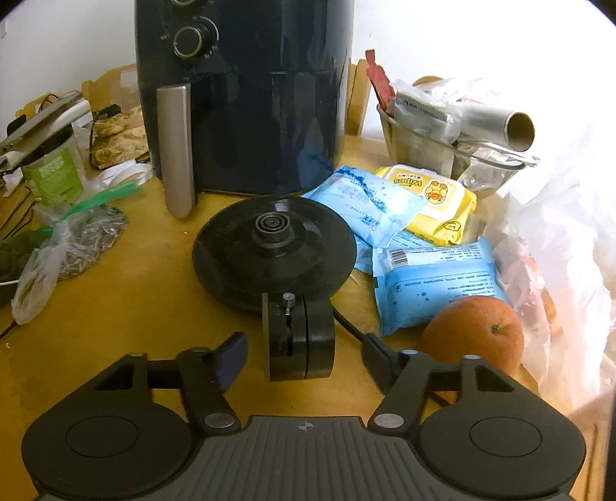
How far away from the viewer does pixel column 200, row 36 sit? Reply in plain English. It's 17.4 cm away.
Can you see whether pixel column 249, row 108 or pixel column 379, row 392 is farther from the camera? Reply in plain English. Probably pixel column 249, row 108.
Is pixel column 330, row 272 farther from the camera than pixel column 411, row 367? Yes
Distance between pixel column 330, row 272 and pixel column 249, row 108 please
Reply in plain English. Roughly 16.9 cm.
